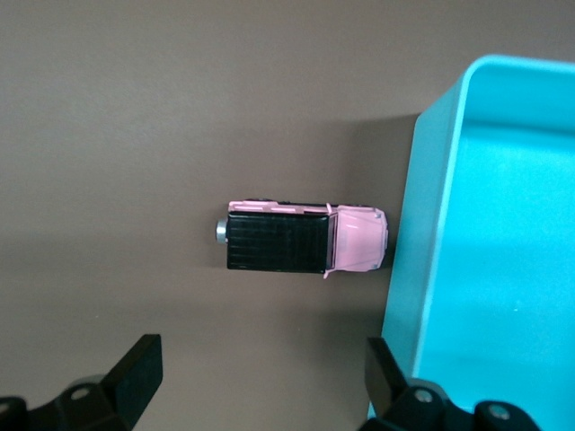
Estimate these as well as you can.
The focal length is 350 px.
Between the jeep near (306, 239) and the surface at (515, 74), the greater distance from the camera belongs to the jeep near (306, 239).
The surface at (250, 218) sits 24.9 cm from the camera.
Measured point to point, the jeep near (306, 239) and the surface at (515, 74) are 15.7 cm apart.
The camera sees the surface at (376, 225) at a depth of 26.5 cm.
